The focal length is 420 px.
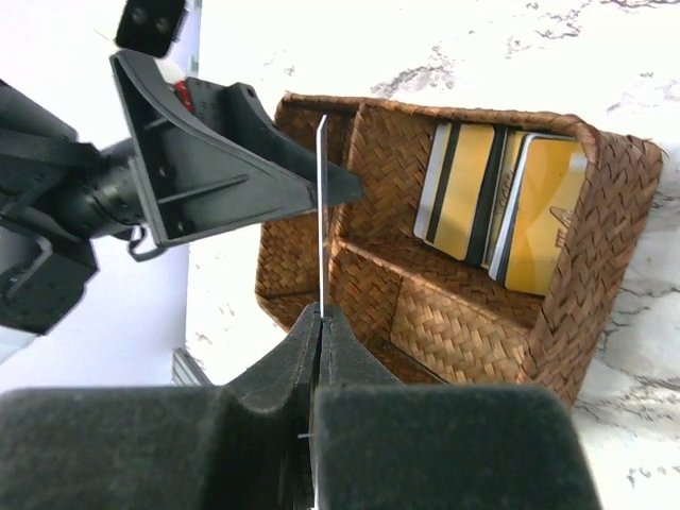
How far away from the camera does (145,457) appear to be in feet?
0.099

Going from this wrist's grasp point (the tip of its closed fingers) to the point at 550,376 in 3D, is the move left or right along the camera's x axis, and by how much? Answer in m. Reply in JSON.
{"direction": "right", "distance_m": 0.107}

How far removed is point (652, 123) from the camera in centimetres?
21.0

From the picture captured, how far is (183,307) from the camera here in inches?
33.31

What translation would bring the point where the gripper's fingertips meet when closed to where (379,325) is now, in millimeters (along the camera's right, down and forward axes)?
(37, 37, 202)

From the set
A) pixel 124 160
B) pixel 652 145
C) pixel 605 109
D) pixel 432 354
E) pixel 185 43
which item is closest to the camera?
pixel 652 145

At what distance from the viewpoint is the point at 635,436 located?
0.222m

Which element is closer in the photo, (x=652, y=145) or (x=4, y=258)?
(x=652, y=145)

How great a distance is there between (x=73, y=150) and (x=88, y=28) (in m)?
0.536

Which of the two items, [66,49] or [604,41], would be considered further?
[66,49]

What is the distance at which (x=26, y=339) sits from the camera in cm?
30.9

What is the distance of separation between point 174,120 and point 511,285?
0.203 m

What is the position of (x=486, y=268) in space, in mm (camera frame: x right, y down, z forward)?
(93, 7, 270)

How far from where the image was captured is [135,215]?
0.271 meters

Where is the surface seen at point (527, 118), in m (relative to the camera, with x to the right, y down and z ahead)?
(0.081, -0.061, 0.181)

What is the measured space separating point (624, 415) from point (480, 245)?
123 mm

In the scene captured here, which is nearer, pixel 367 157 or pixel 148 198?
pixel 148 198

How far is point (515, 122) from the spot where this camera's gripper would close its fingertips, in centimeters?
13.0

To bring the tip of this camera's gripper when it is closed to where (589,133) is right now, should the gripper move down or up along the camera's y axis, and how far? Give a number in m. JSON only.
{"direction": "up", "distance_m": 0.068}

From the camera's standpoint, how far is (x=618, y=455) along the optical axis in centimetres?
22.9

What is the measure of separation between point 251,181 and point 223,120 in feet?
0.317

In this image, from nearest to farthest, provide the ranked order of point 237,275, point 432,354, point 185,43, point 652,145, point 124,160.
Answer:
point 652,145, point 124,160, point 432,354, point 237,275, point 185,43

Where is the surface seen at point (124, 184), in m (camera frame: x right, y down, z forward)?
(-0.136, -0.046, 0.257)

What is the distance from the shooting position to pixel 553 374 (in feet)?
0.662

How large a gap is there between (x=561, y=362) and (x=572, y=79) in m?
0.162

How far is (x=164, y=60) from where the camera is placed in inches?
10.46

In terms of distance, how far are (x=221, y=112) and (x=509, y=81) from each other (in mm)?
192
